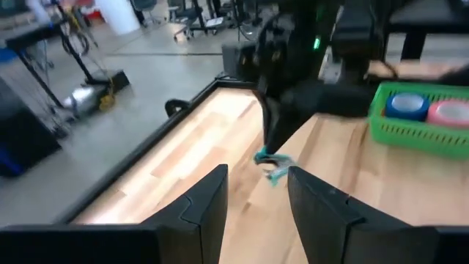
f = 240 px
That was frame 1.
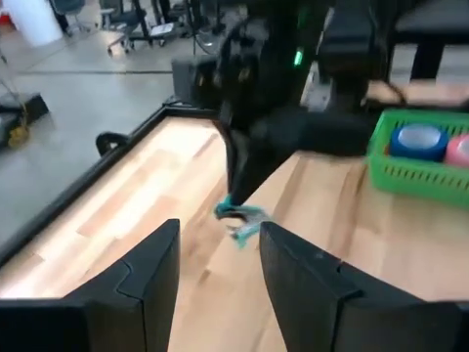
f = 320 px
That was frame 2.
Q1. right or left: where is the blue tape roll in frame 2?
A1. right

